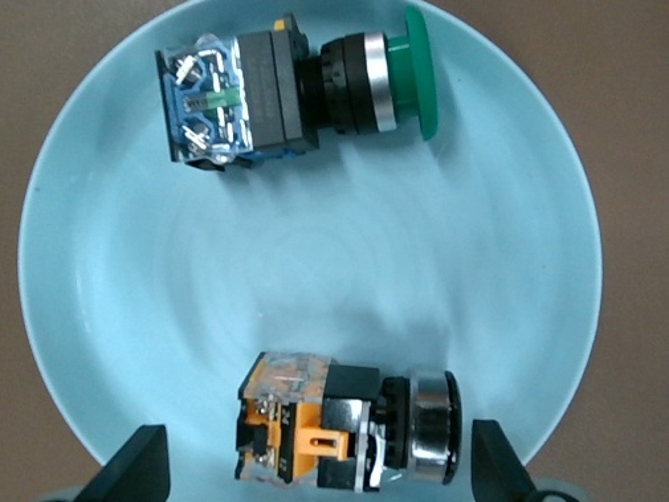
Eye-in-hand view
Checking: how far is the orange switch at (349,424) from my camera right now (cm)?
Approximately 15.2 cm.
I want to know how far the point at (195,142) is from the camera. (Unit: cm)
Estimated at 15.0 cm.
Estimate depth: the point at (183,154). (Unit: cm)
I'd estimate 15.1 cm.
